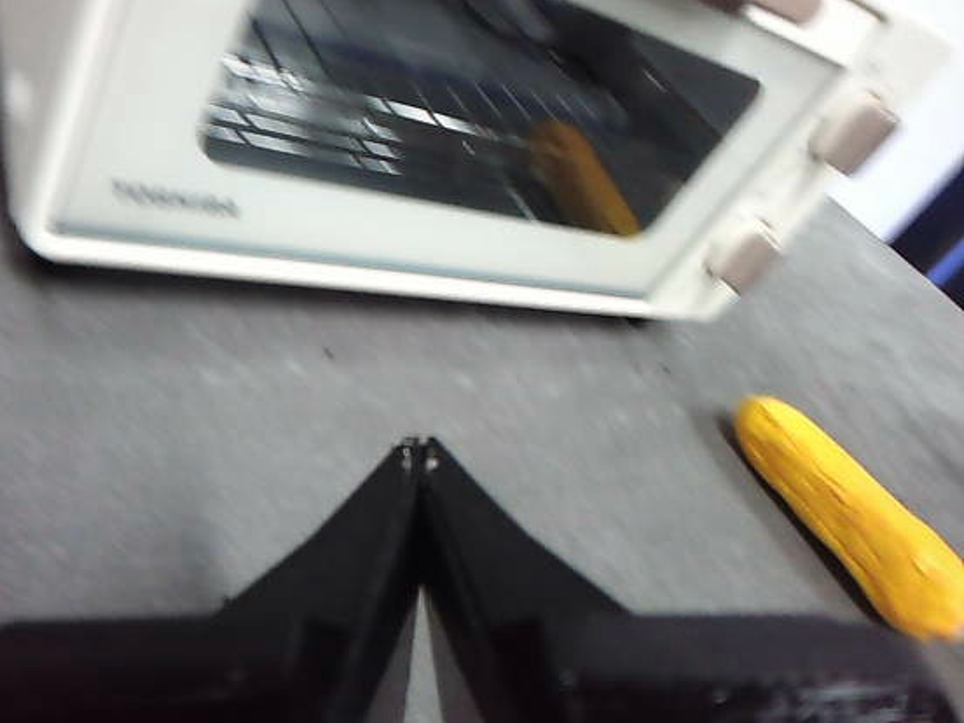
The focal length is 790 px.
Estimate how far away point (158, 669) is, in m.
0.053
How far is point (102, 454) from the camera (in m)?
0.234
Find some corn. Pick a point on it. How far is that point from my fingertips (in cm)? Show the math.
Where the fingertips would meet: pixel (425, 495), depth ≈ 12.3 cm
Corn: pixel (851, 514), depth ≈ 36.3 cm
Ahead = object depth − fingertip depth = 36.3 − 12.3 = 24.0 cm
Right of the fingertips ≈ 19.6 cm
Down from the fingertips ≈ 6.6 cm
Distance = √(ahead² + right² + down²) = √(24.0² + 19.6² + 6.6²) = 31.7 cm
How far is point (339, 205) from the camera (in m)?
0.284
